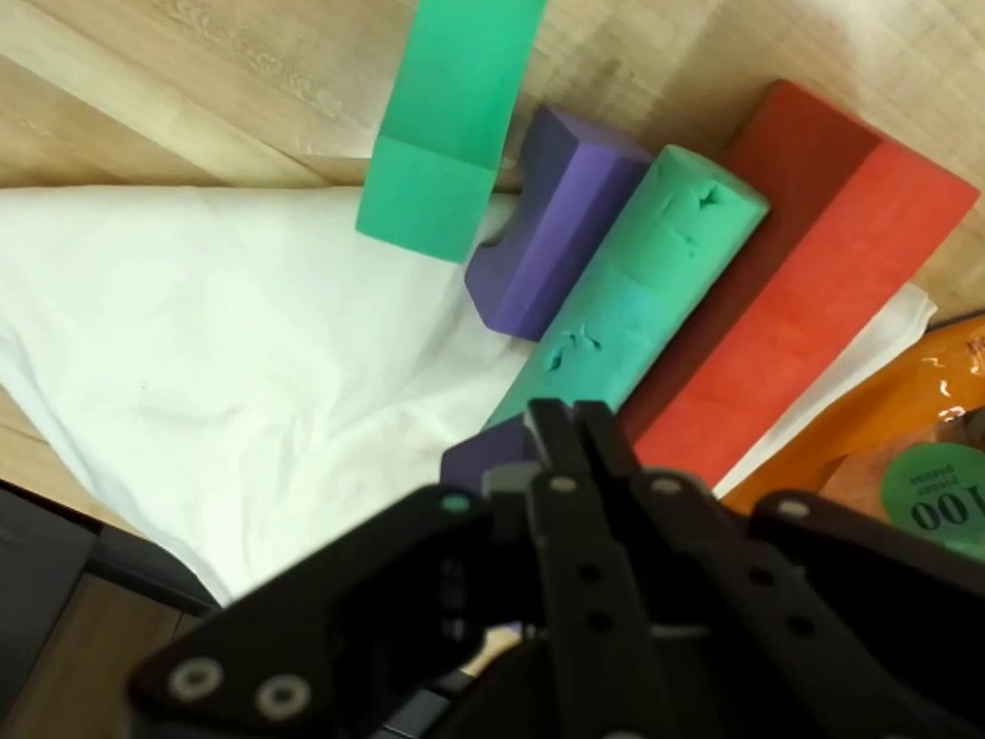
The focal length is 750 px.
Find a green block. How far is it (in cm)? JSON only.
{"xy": [434, 167], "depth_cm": 22.2}
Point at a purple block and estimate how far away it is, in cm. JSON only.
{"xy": [585, 165], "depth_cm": 24.5}
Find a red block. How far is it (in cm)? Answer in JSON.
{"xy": [868, 203], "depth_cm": 20.6}
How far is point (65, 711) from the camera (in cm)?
215.8
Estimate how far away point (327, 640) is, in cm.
8.9
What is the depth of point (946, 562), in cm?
10.6
